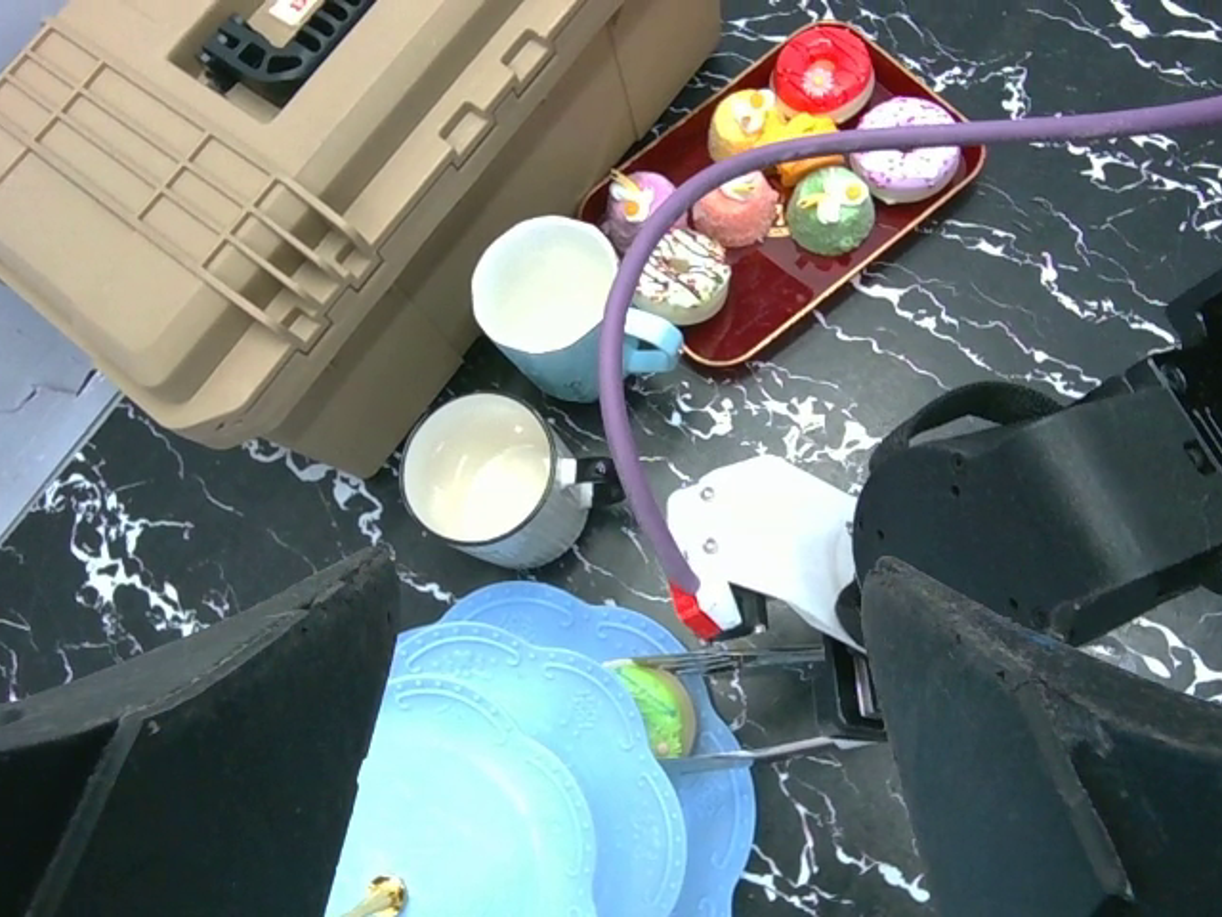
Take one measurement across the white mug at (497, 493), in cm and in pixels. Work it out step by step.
Actual size ≈ 8.1 cm
Edges: (460, 549), (545, 422)
Size in pixels = √((545 − 460)² + (549 − 422)²) = 153 px
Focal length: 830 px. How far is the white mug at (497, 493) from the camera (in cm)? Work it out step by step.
Distance = focal length × actual size / size in pixels = 830 × 8.1 / 153 = 43.9 cm
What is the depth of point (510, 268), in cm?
45.8
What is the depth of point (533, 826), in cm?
28.1
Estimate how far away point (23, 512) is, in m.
0.602
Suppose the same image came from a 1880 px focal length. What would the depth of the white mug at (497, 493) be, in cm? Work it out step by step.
Distance = focal length × actual size / size in pixels = 1880 × 8.1 / 153 = 99.5 cm
